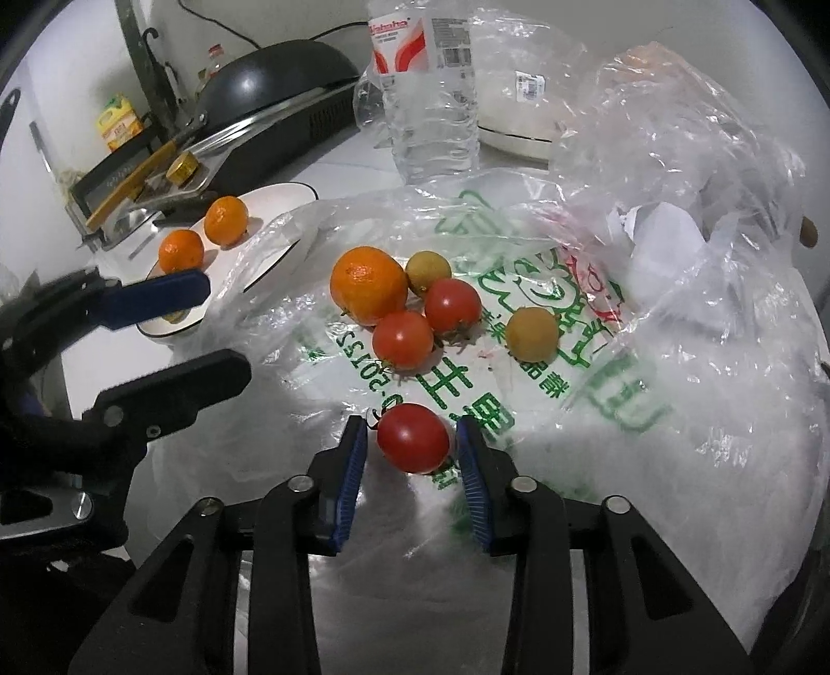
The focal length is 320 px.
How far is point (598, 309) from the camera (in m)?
0.138
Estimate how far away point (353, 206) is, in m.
0.165
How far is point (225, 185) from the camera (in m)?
0.273
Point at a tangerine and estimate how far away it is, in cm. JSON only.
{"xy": [182, 249], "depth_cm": 20.9}
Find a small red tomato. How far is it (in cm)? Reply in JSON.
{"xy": [413, 439], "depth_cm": 10.7}
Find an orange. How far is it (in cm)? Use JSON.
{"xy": [367, 284], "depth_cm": 14.5}
